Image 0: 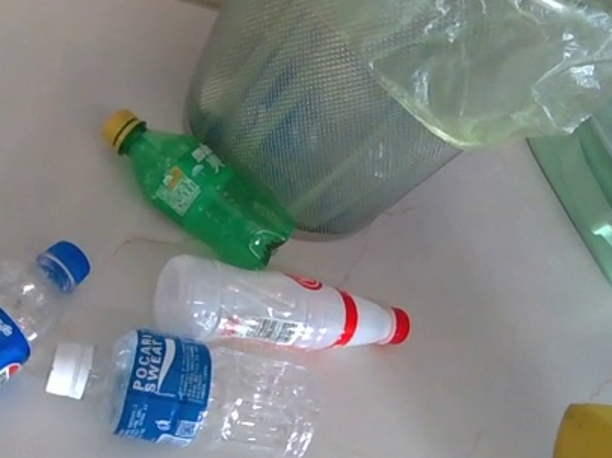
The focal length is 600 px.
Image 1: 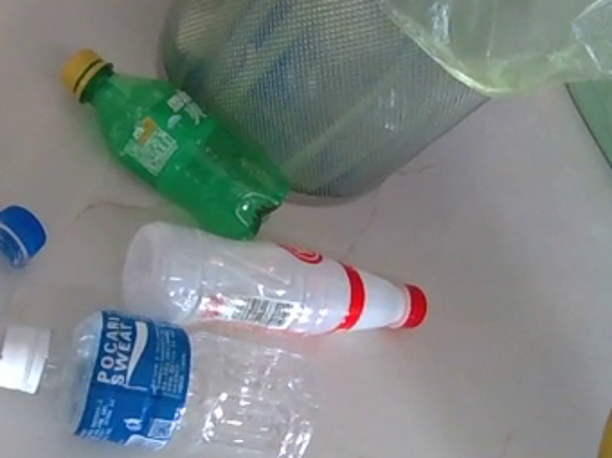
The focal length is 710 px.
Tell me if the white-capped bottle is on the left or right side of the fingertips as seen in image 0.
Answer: left
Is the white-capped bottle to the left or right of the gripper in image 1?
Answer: left
